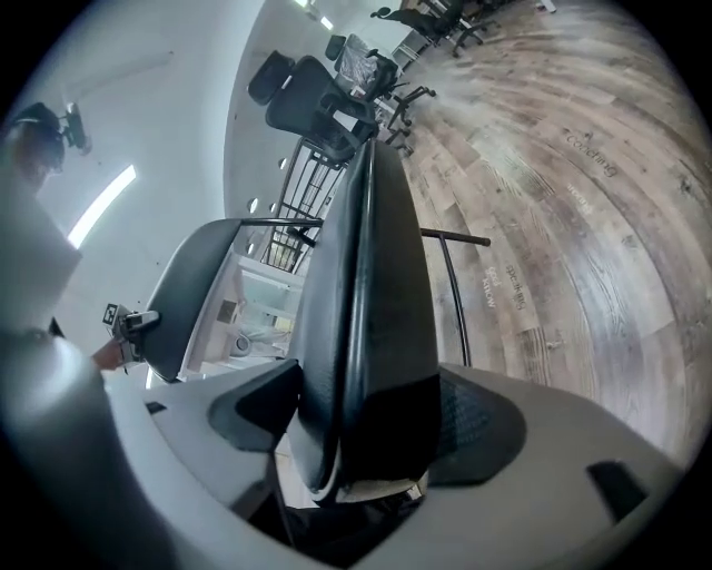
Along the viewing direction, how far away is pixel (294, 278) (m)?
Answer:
around 0.867 m
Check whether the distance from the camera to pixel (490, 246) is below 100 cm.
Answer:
yep
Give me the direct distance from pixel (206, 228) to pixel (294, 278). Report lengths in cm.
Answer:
around 51.4 cm
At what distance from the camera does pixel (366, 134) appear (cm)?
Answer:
around 97.6 cm
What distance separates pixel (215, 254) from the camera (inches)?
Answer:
around 14.2 in
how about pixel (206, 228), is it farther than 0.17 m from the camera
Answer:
yep
